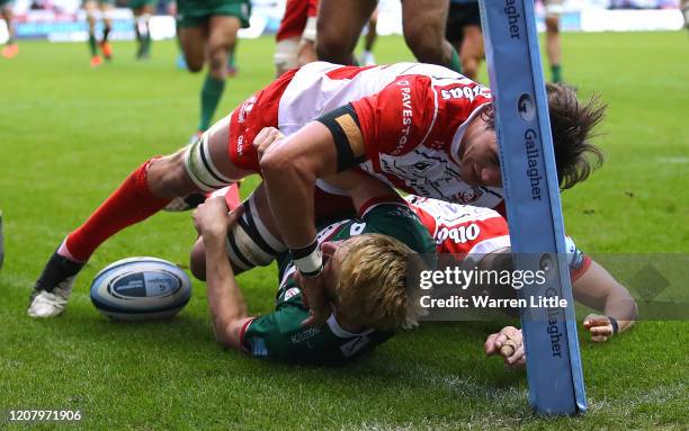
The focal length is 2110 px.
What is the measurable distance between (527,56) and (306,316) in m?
1.85

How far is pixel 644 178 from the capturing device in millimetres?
16406

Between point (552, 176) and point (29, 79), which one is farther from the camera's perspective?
point (29, 79)

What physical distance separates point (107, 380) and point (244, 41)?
5581 centimetres

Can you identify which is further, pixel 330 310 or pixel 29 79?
pixel 29 79

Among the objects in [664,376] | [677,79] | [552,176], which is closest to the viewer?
[552,176]

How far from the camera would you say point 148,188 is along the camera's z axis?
9594mm

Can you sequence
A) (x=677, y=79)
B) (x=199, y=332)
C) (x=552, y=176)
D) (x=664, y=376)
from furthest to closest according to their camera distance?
1. (x=677, y=79)
2. (x=199, y=332)
3. (x=664, y=376)
4. (x=552, y=176)

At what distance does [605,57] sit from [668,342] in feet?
116

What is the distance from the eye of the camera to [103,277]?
9594 millimetres

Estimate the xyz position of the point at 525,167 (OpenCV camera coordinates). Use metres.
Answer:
(0.55, -0.15, 6.43)

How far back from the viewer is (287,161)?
688 centimetres

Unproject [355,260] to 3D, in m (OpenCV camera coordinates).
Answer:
(0.04, 0.15, 7.06)

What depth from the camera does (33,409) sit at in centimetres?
699

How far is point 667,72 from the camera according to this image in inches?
1417

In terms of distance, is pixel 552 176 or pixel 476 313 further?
pixel 476 313

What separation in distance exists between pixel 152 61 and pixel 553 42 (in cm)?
2201

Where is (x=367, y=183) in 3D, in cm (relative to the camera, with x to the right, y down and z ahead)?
(9, -12, 828)

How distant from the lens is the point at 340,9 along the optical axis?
12203 mm

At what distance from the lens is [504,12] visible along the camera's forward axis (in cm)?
636

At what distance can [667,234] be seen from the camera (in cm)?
1243

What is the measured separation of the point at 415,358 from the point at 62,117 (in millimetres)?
17970

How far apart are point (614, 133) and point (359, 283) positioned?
15.1m
